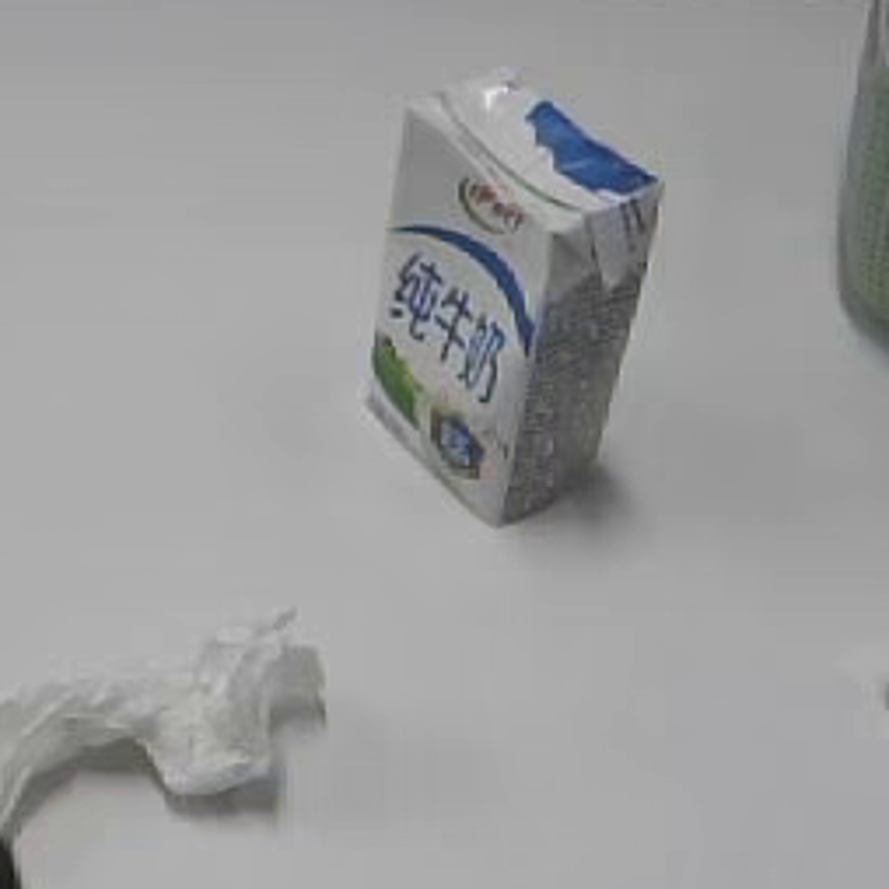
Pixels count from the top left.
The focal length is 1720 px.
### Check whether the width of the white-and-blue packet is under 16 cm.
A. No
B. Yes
B

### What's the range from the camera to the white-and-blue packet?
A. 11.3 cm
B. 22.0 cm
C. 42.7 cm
C

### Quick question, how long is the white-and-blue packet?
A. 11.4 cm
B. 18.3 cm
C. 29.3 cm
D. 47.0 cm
A

